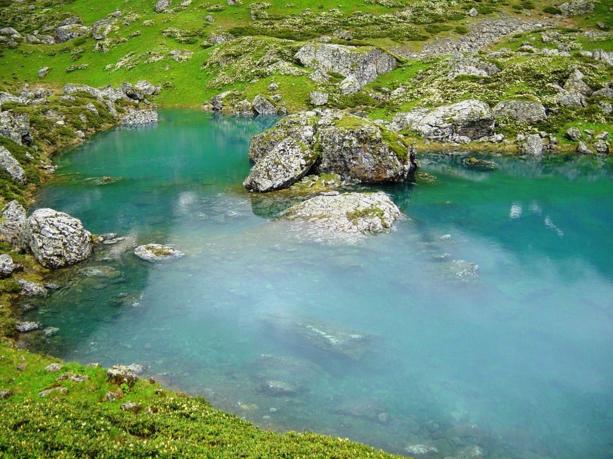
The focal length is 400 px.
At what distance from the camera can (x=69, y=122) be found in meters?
76.2

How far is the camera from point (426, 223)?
38688 millimetres

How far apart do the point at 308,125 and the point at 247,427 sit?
41.7 metres

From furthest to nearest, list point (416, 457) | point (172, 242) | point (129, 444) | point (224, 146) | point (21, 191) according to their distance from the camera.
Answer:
point (224, 146)
point (21, 191)
point (172, 242)
point (416, 457)
point (129, 444)

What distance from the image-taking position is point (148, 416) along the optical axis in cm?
1486

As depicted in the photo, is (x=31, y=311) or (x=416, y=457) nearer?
(x=416, y=457)

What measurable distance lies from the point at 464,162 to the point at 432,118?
568 inches

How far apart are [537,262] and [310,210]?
19987mm

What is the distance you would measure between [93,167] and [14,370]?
46.0 m

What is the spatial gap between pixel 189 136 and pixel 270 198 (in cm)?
4032

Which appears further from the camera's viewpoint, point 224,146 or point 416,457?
point 224,146

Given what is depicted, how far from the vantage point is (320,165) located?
49.9m

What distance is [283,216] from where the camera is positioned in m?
39.3

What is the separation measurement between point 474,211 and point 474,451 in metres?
30.0

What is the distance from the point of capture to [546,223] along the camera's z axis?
39750 millimetres

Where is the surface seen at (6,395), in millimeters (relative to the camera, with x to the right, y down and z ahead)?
(-11769, 6549, 15609)

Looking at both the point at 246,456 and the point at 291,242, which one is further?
the point at 291,242

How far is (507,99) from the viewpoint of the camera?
241 ft

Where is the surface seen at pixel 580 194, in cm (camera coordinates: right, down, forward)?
(3328, -425, 4819)

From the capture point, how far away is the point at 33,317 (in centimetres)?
2417

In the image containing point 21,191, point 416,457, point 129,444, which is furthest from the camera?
point 21,191

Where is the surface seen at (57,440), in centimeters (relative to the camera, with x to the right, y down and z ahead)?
(-710, 602, 1134)

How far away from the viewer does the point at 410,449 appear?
53.7ft
